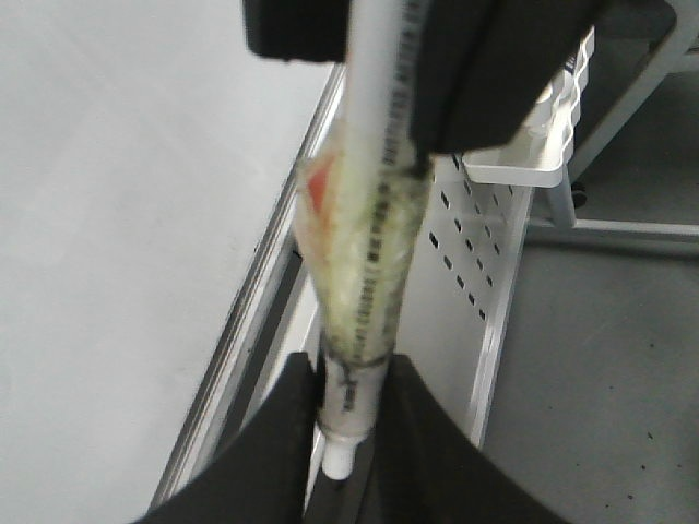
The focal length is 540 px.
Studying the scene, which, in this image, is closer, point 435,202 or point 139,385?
point 139,385

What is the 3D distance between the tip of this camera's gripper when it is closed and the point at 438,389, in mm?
384

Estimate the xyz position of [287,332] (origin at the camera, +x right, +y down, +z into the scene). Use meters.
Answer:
(-0.032, 0.047, 0.277)

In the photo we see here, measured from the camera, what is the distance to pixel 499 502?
6.5cm

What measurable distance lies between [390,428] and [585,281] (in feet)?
3.405

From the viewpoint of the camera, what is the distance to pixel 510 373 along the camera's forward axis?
3.316ft

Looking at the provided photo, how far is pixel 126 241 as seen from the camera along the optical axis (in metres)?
0.183

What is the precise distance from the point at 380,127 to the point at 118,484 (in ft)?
0.570

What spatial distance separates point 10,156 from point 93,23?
5.0cm

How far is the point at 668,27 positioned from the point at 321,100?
610 mm

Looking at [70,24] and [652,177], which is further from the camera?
[652,177]

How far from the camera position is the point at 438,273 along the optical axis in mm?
457

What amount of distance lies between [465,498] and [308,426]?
0.092ft

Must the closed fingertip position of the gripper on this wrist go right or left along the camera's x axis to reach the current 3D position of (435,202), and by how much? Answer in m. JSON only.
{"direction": "right", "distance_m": 0.070}

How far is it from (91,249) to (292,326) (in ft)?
0.411

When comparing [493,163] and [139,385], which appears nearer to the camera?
[139,385]

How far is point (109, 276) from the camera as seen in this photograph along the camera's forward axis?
17.9cm

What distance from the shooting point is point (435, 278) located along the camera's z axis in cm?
45.0

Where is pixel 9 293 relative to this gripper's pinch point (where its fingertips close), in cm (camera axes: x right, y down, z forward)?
(-9.5, -1.8, 3.6)

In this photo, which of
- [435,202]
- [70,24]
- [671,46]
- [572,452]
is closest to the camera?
[70,24]

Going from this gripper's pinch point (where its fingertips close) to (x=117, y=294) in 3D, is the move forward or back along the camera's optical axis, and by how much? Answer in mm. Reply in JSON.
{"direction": "forward", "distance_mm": 66}

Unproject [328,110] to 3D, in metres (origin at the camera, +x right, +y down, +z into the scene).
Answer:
(-0.011, -0.067, 0.280)

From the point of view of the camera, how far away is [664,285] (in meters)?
0.966

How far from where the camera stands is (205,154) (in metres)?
0.211

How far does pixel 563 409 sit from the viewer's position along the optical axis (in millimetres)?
942

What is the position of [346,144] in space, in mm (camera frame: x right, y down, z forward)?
(-1, -14, 80)

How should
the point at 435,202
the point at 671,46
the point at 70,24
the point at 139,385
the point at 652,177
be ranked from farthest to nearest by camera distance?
the point at 652,177 > the point at 671,46 > the point at 435,202 > the point at 139,385 > the point at 70,24
